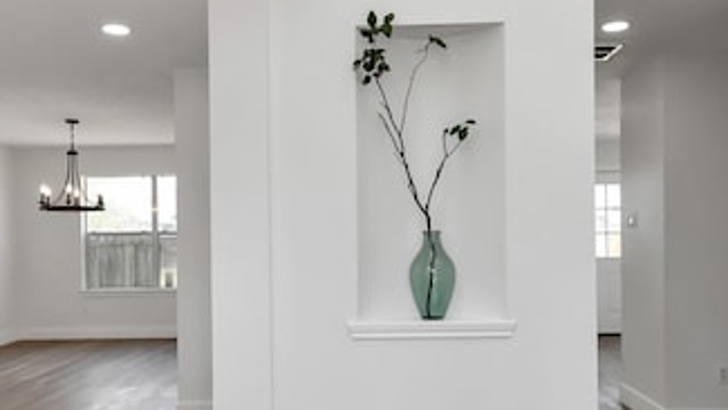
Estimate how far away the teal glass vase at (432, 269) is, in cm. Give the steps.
Opposite edges: (432, 230), (432, 320)
Physical size ≈ 37.4 cm
Size in the image = 320 - 230 = 90 px
Focal length ≈ 650 px
Depth = focal length × physical size / size in the image = 650 × 37.4 / 90 = 270.1 cm
